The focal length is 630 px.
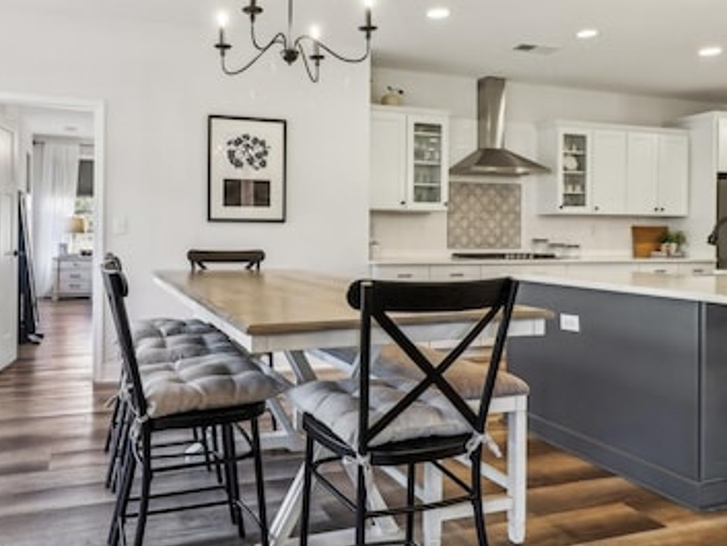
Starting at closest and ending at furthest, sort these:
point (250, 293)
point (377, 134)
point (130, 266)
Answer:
point (250, 293) → point (130, 266) → point (377, 134)

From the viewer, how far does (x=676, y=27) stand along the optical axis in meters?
4.68

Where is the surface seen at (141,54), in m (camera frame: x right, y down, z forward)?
(-1.61, -1.58, 4.39)

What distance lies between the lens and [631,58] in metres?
5.51

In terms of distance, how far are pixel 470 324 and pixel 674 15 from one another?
12.3 feet

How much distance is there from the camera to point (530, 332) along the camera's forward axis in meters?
1.90

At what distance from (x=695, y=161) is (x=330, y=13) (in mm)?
4406

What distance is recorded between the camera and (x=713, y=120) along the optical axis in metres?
6.50

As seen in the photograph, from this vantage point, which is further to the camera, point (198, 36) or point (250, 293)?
point (198, 36)

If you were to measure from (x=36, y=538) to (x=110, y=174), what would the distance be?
2.77 m

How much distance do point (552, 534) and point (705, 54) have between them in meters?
4.56

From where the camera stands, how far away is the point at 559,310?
3.39 metres

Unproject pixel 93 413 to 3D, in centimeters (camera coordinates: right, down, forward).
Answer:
(-162, 84, 373)

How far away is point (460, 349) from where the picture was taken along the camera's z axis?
1.60 metres

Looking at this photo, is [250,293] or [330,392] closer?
[330,392]

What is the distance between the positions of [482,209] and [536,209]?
584 millimetres

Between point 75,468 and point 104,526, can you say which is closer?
point 104,526

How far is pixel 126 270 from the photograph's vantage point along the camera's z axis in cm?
445

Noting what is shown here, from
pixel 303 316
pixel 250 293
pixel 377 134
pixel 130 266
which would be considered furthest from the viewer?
pixel 377 134

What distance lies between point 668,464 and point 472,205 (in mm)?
3846

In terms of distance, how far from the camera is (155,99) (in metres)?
4.45

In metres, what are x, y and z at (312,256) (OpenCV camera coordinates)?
(-0.42, -0.14, 5.02)

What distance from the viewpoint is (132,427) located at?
1.94m
